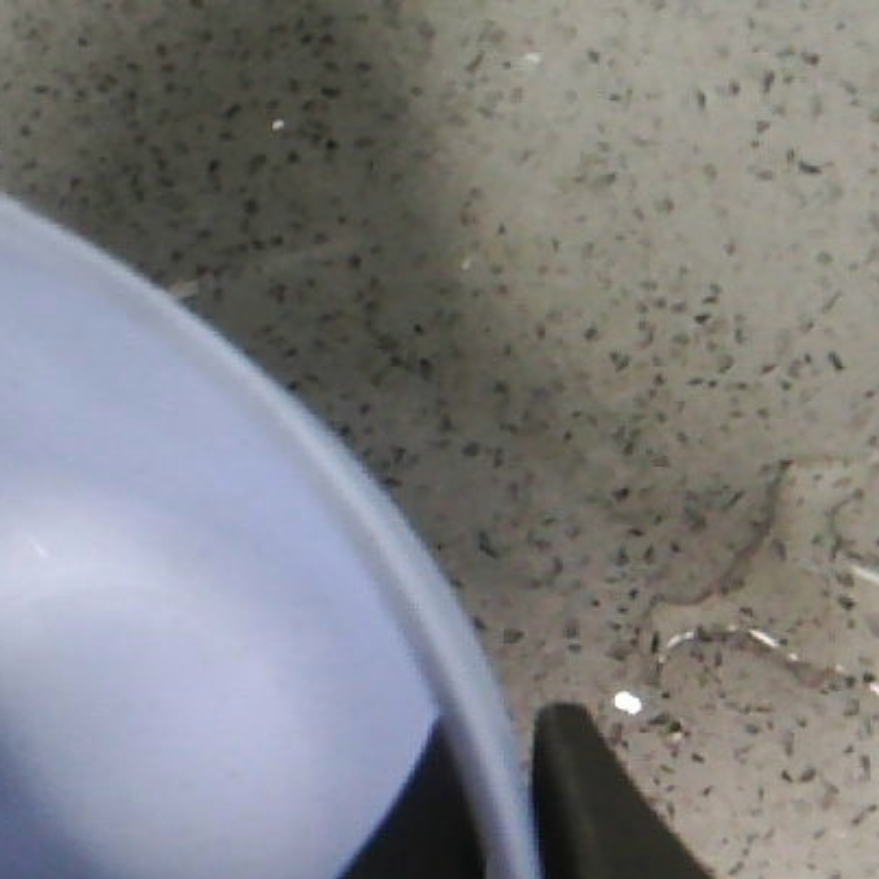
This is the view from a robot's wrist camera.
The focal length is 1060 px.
gripper-frame offset to the light blue bowl located at (75, 653) (inches; count left and up and forward as positive) ... (+2, +0, +1)
